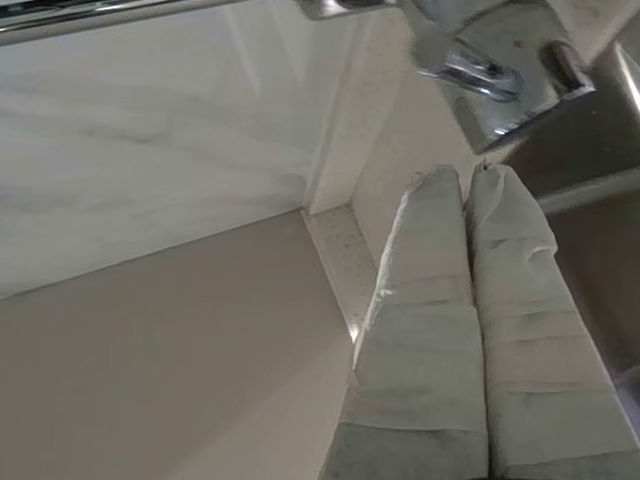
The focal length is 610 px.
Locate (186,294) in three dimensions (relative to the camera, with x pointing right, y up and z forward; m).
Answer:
(-0.128, -0.053, 0.618)

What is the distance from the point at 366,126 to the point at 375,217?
0.443 ft

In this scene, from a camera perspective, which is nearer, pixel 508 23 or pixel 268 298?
pixel 508 23

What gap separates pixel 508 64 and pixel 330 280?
1.461ft

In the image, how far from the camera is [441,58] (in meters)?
0.19

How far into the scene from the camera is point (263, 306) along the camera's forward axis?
0.62 meters

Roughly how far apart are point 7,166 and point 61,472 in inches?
12.52

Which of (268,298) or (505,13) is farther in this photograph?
(268,298)

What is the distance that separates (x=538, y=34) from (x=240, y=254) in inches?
18.82

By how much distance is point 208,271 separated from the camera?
62.4cm

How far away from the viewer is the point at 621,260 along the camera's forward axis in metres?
0.46

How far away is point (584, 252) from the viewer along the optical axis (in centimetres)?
45.9

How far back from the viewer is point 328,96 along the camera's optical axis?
427mm

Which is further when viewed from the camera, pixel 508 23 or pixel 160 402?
pixel 160 402

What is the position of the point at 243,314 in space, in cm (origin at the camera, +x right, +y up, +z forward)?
(-7.3, -7.3, 61.6)

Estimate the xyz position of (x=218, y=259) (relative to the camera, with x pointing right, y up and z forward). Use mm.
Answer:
(-99, -19, 627)

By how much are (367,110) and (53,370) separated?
1.265ft

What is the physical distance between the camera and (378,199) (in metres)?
0.56

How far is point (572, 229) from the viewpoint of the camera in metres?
0.46

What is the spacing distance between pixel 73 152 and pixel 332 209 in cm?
27.8

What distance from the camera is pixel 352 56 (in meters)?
0.38
